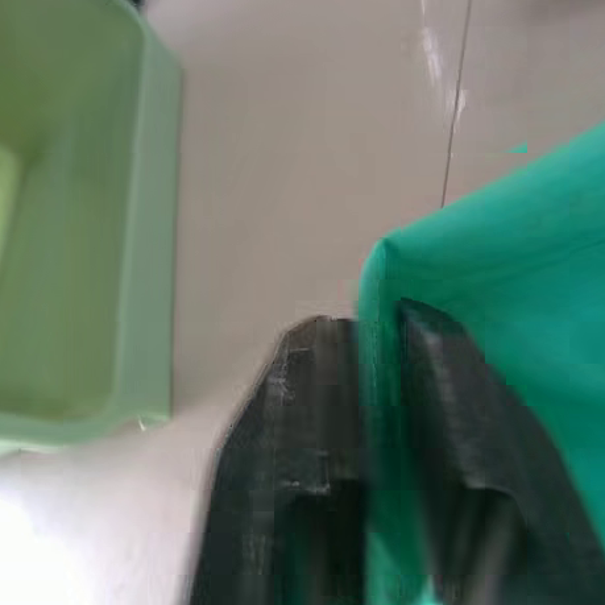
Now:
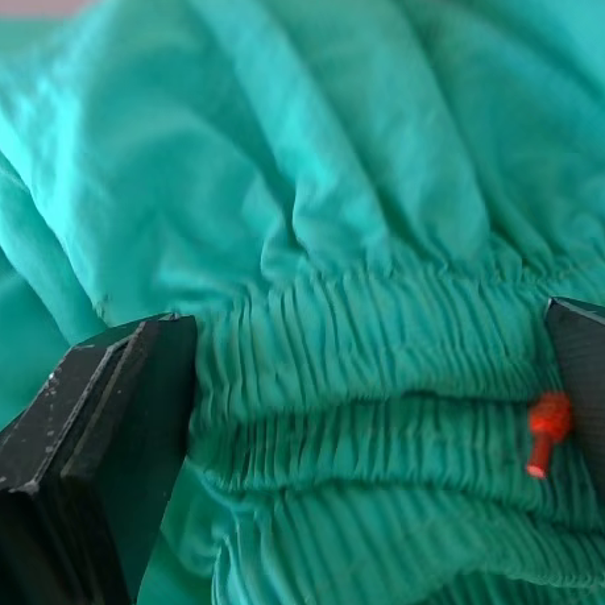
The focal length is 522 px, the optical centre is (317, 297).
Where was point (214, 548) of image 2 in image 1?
out of view
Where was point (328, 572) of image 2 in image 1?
out of view
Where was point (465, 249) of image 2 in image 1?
out of view
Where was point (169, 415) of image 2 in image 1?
on the gripper
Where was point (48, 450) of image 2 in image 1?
on the gripper
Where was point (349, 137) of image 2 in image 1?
out of view
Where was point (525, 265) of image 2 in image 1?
out of view
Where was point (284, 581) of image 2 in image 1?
out of view
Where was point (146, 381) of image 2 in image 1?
on the gripper
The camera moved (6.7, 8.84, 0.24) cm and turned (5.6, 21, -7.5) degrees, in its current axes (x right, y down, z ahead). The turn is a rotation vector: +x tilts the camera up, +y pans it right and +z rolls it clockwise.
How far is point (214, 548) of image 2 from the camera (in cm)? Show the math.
Same point in image 1: out of view, so can't triangulate
Depth by eye ≈ 8.8 cm
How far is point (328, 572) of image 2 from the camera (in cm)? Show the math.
Same point in image 1: out of view, so can't triangulate
Depth by eye ≈ 7.7 cm
